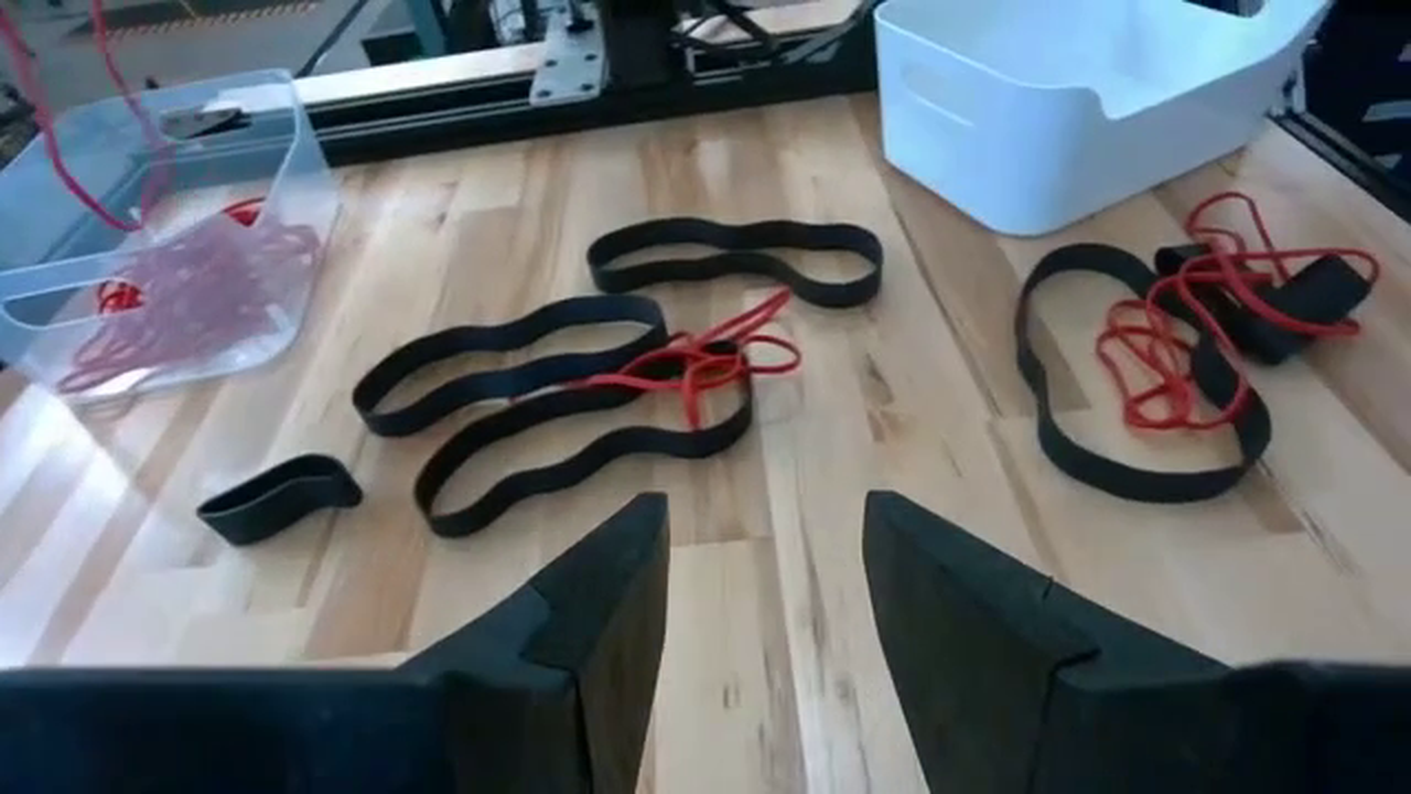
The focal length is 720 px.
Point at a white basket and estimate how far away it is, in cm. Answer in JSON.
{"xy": [1061, 100], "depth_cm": 29.8}
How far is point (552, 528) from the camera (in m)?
0.27
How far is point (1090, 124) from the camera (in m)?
0.31
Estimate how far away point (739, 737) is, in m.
0.21
